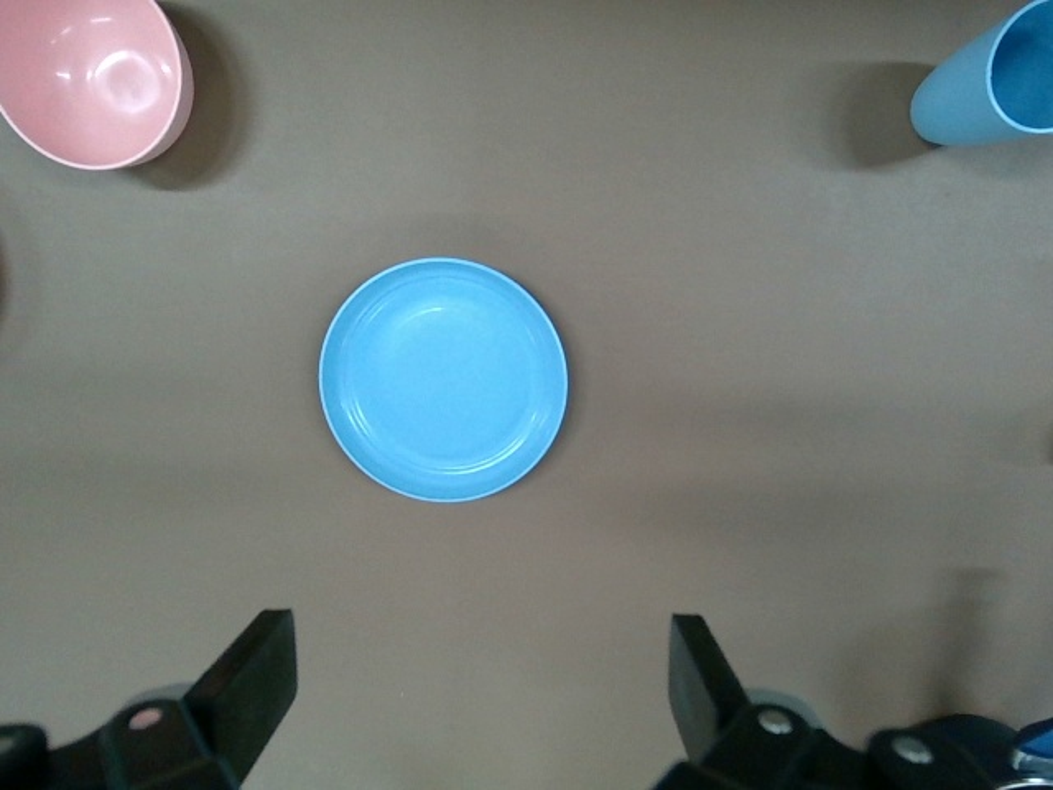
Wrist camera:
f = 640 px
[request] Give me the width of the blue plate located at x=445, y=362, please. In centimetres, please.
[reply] 19.9 centimetres, roughly.
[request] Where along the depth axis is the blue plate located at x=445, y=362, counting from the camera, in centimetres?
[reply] Roughly 52.3 centimetres from the viewpoint.
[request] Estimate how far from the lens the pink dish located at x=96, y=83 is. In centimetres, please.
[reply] The pink dish located at x=96, y=83 sits about 47.8 centimetres away.
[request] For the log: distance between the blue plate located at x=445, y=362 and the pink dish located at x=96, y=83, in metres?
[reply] It comes to 0.336 metres.
